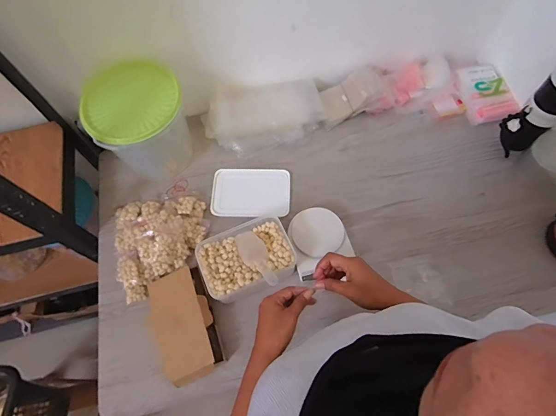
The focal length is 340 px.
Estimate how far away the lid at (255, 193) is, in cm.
84.8
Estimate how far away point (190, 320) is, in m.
0.68
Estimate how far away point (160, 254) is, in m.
0.73
